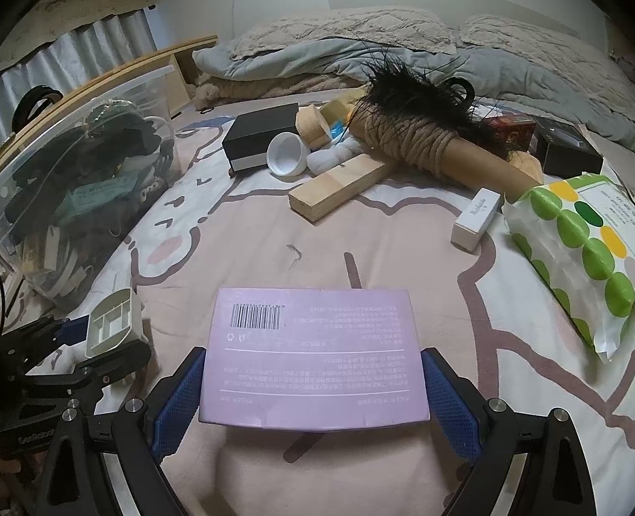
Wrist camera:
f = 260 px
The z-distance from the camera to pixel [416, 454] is 8.8 centimetres.
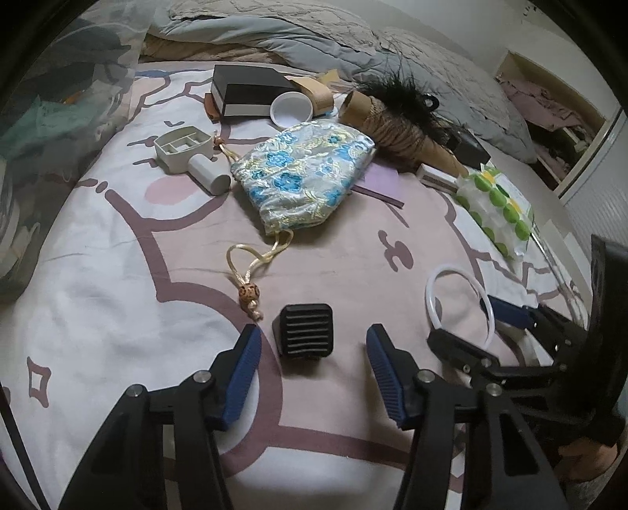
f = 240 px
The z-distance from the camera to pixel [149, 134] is 20.4 centimetres.
